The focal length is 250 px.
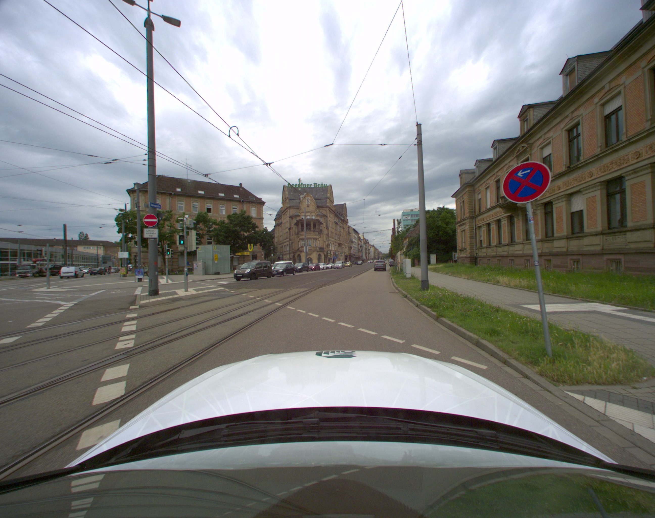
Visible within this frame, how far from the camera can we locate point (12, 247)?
173ft

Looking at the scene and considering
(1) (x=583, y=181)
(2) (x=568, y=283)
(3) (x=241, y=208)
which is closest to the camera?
(2) (x=568, y=283)

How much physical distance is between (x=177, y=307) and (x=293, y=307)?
14.3 feet

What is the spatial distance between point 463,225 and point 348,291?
2939cm

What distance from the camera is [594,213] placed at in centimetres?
1371

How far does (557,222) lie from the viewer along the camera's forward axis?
16.7 meters

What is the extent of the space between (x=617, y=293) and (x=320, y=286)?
1180 cm

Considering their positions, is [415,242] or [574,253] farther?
[415,242]

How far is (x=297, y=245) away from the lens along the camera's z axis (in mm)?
68181

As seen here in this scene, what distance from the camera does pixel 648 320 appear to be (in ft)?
16.7

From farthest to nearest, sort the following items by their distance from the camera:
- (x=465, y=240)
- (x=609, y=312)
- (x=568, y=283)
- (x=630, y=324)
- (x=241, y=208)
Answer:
(x=241, y=208) > (x=465, y=240) > (x=568, y=283) > (x=609, y=312) > (x=630, y=324)

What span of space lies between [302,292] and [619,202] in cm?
1681

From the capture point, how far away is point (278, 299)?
10001 mm

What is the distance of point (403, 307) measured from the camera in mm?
7843

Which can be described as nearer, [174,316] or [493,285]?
[174,316]

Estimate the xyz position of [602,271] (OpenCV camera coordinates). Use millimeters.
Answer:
(12322, 611, 11173)

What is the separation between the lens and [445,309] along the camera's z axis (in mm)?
6618

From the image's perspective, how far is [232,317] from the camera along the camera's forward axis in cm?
686

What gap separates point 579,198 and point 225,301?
20914mm

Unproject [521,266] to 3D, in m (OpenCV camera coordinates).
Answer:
(15.81, 0.75, 20.44)

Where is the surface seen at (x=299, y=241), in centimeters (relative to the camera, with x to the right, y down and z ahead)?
(-887, -444, 6686)

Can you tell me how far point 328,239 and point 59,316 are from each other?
70941mm
